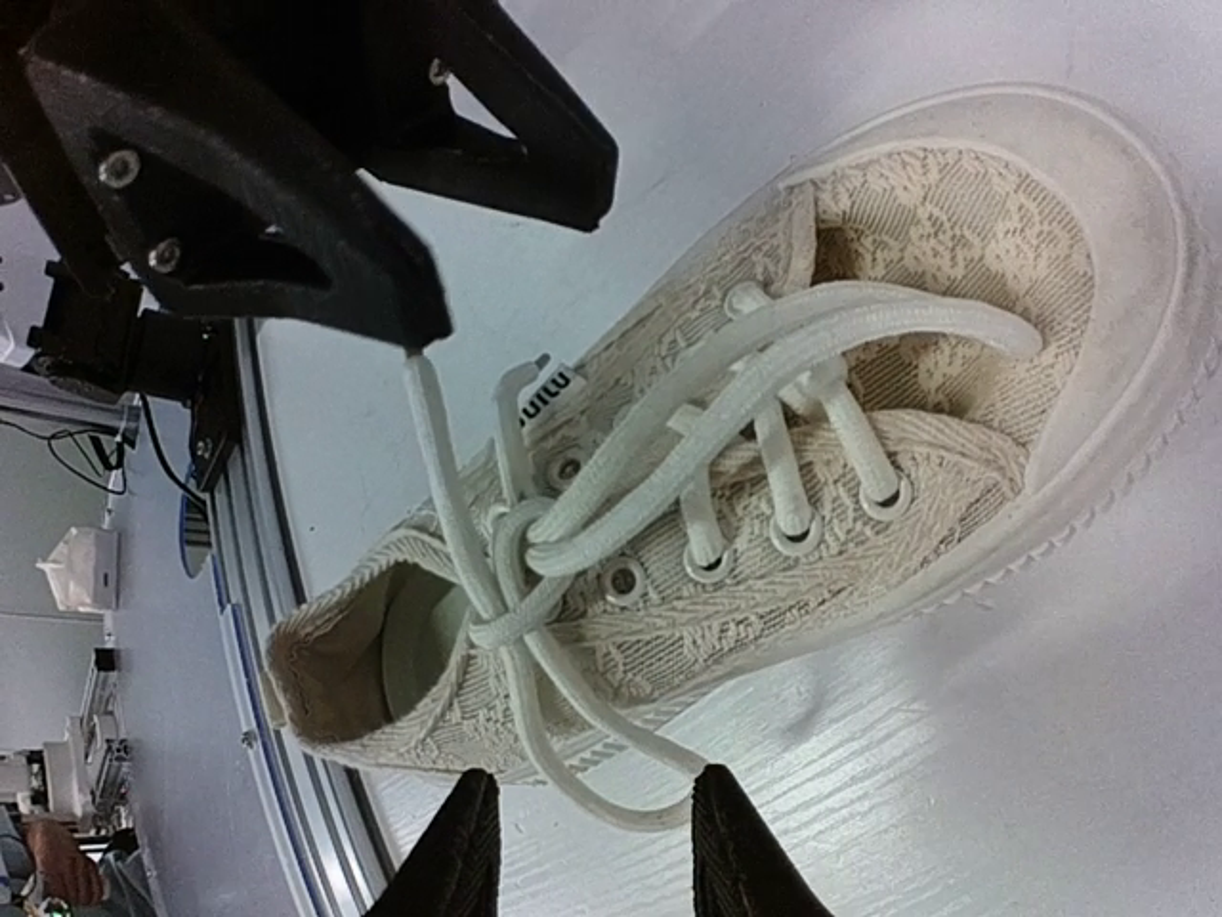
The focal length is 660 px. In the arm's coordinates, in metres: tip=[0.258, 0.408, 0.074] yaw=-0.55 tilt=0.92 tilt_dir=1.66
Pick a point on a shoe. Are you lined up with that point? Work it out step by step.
Shoe: pixel (923, 354)
Where the gripper would land if lowered straight down: (793, 719)
Error right in the image ≈ 0.046 m
Error up in the image ≈ 0.074 m
Image right, in the arm's axes = (cos(yaw), sin(yaw)) = (cos(-0.55), sin(-0.55)) = (0.853, -0.523)
Image up, in the arm's axes = (-sin(yaw), cos(yaw)) = (0.523, 0.853)
Move = error right × image right + error up × image up = 0.046 × (0.853, -0.523) + 0.074 × (0.523, 0.853) = (0.078, 0.039) m
New position = tip + move = (0.258, 0.408) + (0.078, 0.039) = (0.336, 0.447) m
Length of the move = √(0.078² + 0.039²) = 0.087 m
Lined up (within 0.02 m)? 0.087 ≥ 0.02, so no
